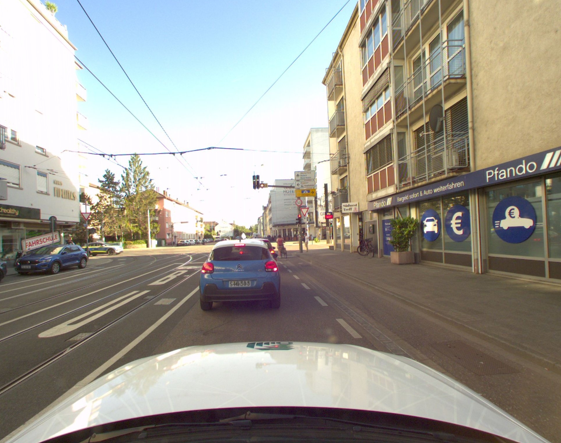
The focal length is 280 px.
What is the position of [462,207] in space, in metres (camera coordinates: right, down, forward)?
(5.72, -0.42, 9.29)

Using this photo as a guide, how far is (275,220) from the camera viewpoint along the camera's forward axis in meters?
74.4

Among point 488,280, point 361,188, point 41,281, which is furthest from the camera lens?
point 361,188

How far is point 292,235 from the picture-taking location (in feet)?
232

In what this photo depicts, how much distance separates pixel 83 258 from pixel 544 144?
2167 centimetres

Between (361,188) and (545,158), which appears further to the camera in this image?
(361,188)

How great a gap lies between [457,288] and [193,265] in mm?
12350

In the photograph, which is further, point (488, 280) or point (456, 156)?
point (456, 156)

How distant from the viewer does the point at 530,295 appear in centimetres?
567

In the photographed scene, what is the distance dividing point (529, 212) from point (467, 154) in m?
2.62

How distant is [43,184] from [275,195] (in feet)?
188

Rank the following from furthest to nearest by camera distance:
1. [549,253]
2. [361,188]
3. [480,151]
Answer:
[361,188], [480,151], [549,253]

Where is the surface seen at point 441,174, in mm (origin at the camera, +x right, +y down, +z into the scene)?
(5005, -1429, 9213)

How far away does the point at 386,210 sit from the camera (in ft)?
49.6

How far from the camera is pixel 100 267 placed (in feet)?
55.6

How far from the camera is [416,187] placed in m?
11.0

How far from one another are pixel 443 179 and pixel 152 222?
6942 centimetres

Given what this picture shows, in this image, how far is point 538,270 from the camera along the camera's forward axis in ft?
22.7

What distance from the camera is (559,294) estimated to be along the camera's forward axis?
18.6ft

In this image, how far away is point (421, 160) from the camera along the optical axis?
10292mm

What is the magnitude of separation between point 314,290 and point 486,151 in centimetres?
611

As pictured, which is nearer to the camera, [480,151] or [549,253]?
[549,253]

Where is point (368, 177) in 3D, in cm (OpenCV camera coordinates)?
(444, -217, 1479)
